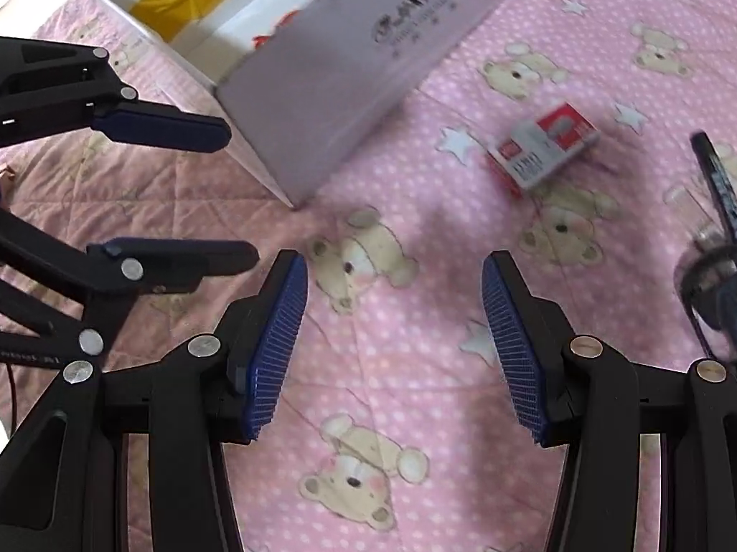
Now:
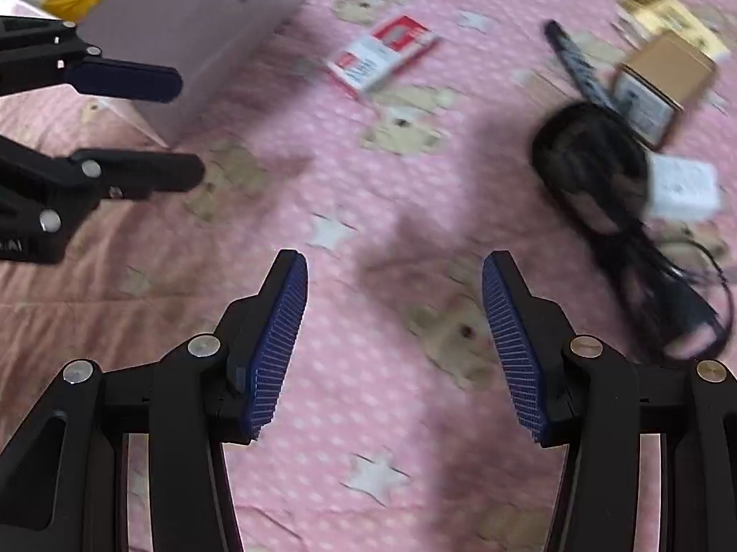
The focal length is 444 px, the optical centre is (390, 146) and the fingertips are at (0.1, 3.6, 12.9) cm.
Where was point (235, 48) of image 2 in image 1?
[377, 106]
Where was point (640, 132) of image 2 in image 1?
out of view
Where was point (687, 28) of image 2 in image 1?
out of view
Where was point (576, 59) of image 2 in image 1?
[723, 182]
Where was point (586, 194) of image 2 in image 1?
[724, 332]
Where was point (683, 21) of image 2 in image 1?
out of view
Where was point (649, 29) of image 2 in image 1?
out of view
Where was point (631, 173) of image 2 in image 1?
out of view
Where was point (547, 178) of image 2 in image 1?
[691, 310]
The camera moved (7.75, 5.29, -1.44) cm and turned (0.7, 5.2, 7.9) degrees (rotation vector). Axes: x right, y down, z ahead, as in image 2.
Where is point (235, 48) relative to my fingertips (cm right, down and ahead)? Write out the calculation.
In image 1: (377, 106)
Lens distortion: too large to triangulate
Estimated depth ≈ 31.4 cm
Right of the camera ≈ -11.7 cm
Down from the camera ≈ -7.4 cm
Offset = (right, down, depth) - fingertips = (-11.7, -7.4, 31.4) - (0.1, 3.6, 12.9) = (-11.8, -11.0, 18.5) cm
If I closed now, would that point be between the fingertips? no
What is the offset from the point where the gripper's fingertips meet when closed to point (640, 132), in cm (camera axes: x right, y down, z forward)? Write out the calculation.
In image 1: out of view, so can't triangulate
Estimated depth ≈ 22.9 cm
Right of the camera ≈ 14.6 cm
Down from the camera ≈ -0.8 cm
Offset = (right, down, depth) - fingertips = (14.6, -0.8, 22.9) - (0.1, 3.6, 12.9) = (14.5, -4.4, 10.0) cm
If I closed now, would that point be between the fingertips? no
